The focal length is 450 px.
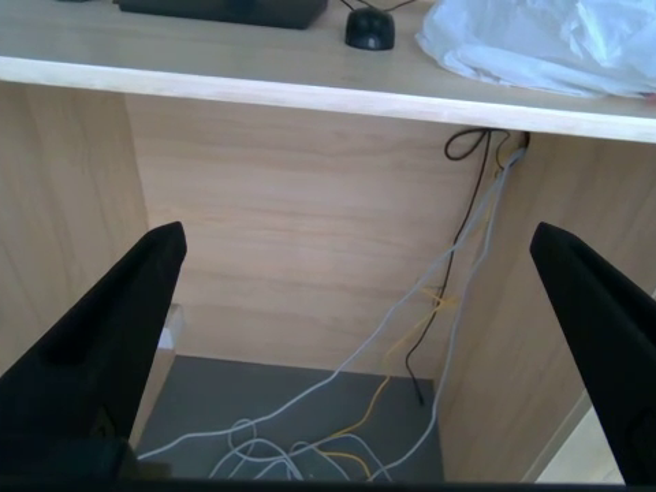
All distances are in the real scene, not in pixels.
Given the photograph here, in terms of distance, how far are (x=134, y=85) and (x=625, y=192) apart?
525mm

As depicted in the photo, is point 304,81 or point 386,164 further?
point 386,164

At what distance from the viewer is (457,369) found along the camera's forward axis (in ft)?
3.356

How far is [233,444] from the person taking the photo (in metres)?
1.069

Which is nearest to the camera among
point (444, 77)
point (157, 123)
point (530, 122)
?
point (530, 122)

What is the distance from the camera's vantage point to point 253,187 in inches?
36.59

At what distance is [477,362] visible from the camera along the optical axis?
2.972 feet

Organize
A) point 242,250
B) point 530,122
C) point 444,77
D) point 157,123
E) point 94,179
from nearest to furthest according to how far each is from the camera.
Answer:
point 530,122 < point 444,77 < point 94,179 < point 157,123 < point 242,250

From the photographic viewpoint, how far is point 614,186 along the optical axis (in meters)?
0.534

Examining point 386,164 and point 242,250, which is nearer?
point 386,164

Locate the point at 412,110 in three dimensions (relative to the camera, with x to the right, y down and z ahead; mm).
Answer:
(63, -102, 337)

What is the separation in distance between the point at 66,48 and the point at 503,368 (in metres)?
0.778

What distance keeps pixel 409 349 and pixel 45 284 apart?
835 millimetres

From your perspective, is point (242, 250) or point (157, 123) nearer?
point (157, 123)

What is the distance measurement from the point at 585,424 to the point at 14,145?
2.730 feet

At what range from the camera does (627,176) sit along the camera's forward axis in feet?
1.677

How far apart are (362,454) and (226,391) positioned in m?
0.386

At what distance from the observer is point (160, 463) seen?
102.8 centimetres

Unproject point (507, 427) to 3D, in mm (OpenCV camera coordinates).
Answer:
(306, 310, 752)

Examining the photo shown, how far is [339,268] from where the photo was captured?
40.79 inches

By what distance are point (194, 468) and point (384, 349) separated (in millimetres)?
543

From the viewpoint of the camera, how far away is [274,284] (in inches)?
42.61

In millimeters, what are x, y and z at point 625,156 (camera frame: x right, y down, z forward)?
(347, -105, 520)
